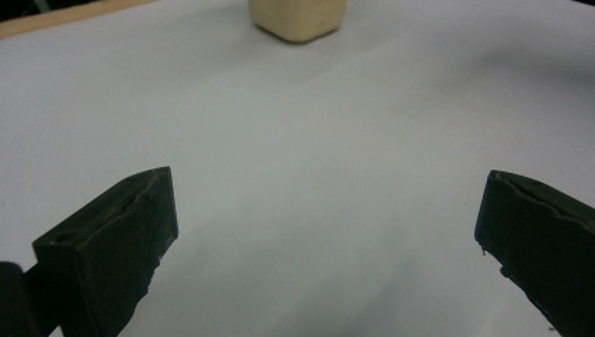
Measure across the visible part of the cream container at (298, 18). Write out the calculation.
True size ~ 9.2 cm
Opposite edges: (253, 21), (341, 21)
Size in pixels = 341 - 253 = 88 px
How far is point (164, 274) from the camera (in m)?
0.15
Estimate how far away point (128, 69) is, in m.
0.27
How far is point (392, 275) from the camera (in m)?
0.15
